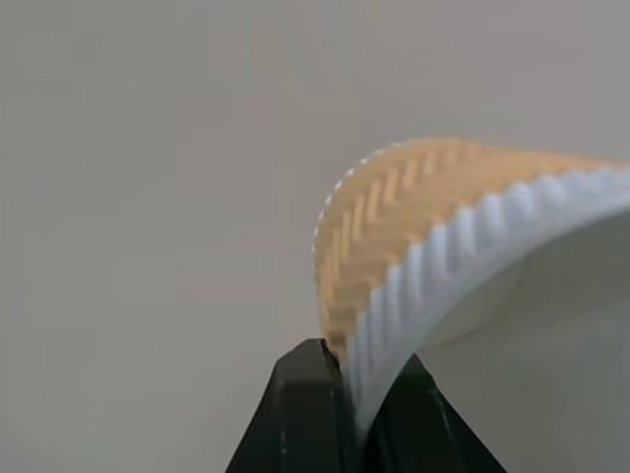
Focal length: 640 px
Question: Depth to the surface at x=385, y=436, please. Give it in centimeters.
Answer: 6.8 centimeters

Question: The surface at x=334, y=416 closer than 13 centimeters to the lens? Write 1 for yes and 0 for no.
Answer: 1

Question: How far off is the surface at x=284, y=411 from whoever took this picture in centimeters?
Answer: 6.8 centimeters

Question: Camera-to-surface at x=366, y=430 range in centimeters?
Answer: 7.1 centimeters

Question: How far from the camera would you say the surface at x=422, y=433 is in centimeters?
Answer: 6.8 centimeters

